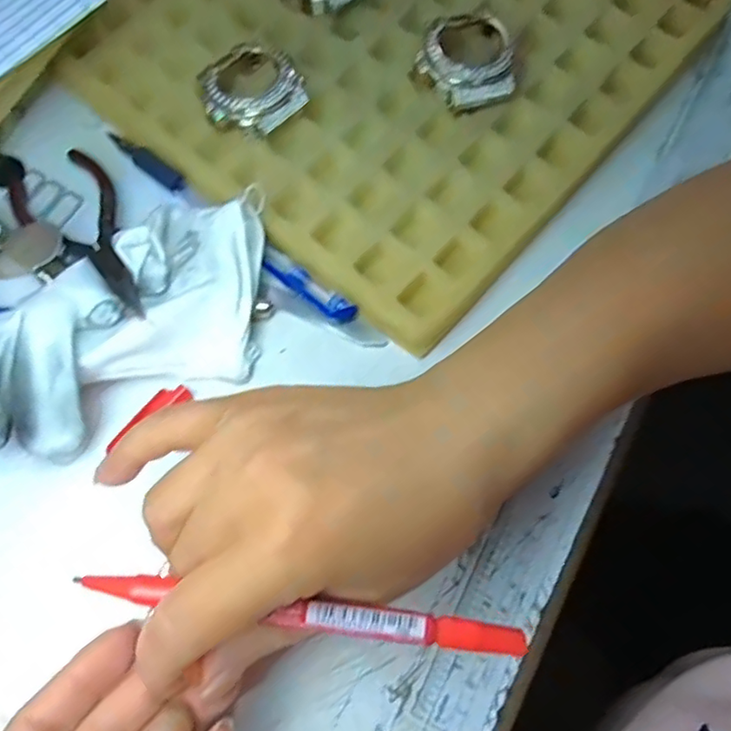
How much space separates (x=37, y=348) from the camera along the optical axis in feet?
0.753

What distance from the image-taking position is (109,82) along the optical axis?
29.9 cm

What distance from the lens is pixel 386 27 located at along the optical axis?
316 millimetres

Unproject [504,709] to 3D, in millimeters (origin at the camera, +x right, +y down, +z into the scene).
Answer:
(51, 127, 213)

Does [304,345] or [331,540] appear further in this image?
[304,345]

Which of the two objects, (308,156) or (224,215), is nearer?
(224,215)

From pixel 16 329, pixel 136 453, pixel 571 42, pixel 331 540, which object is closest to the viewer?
pixel 331 540

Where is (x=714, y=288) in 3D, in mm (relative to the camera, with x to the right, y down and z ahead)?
(139, -30, 250)

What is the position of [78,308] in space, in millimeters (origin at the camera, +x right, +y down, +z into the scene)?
(-122, -24, 244)

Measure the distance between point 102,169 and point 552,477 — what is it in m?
0.259

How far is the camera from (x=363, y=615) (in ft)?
0.542

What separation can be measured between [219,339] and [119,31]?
183mm

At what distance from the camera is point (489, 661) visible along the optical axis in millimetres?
218

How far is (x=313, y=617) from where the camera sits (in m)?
0.165

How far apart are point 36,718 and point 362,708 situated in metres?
0.111

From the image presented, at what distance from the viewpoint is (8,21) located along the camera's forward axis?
238 mm

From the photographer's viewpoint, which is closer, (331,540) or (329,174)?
(331,540)

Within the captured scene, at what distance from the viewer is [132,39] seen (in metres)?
0.306

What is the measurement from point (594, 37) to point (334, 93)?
13.1cm

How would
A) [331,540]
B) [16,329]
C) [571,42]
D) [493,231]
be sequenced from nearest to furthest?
[331,540] → [16,329] → [493,231] → [571,42]

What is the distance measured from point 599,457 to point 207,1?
0.303 meters

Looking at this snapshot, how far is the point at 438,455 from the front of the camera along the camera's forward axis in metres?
0.175

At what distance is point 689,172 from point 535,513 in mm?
182
